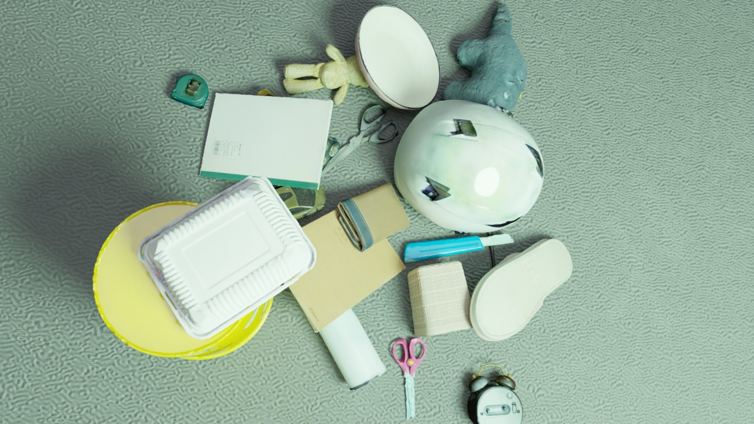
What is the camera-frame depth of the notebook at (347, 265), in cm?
87.0
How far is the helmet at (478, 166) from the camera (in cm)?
88.0
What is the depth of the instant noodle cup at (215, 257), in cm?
61.1
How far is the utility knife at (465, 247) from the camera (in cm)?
94.9
